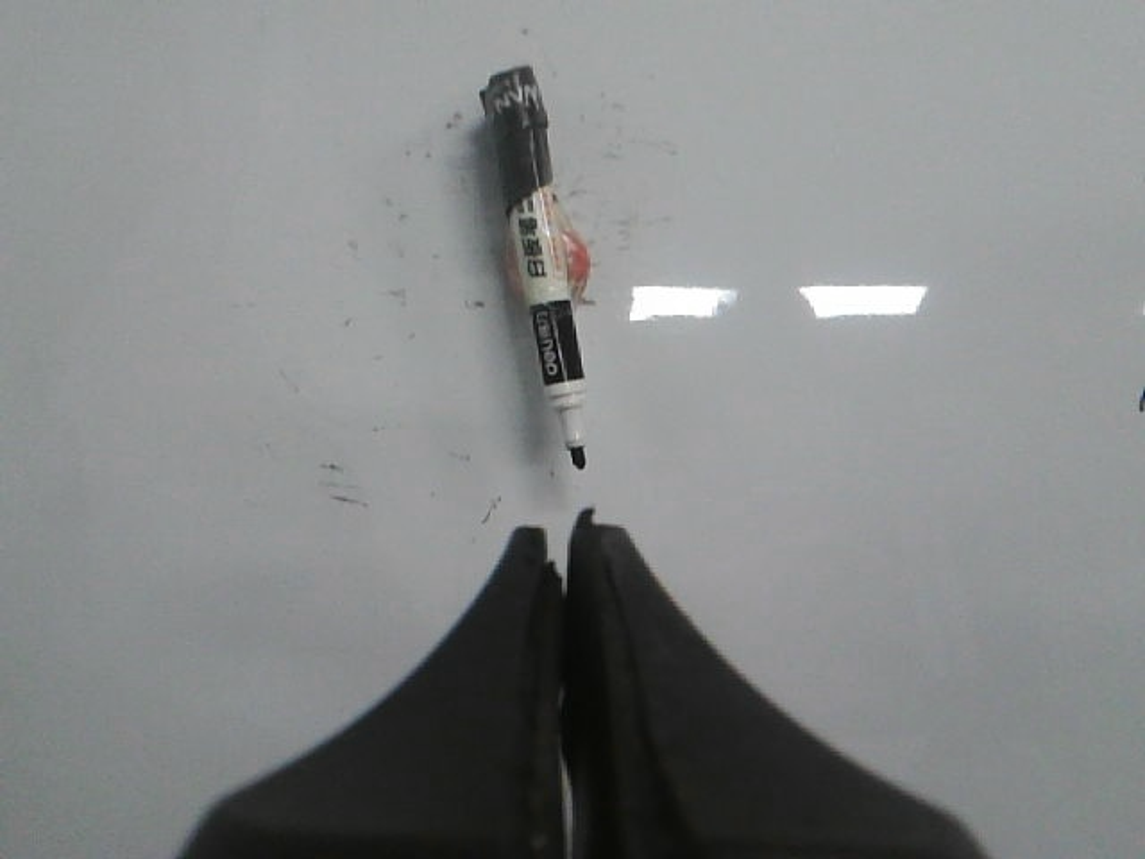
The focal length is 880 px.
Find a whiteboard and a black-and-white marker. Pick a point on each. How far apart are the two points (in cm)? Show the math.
Whiteboard: pixel (895, 537), depth ≈ 32.0 cm
Black-and-white marker: pixel (544, 263), depth ≈ 29.1 cm
Difference in the image plane ≈ 15.8 cm
Depth difference = 32.0 - 29.1 = 2.9 cm
Total distance = sqrt(difference in the image plane^2 + depth difference^2) = sqrt(15.8^2 + 2.9^2) = 16.1 cm
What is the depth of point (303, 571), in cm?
32.1
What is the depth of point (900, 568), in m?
0.320
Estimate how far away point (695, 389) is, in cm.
31.9
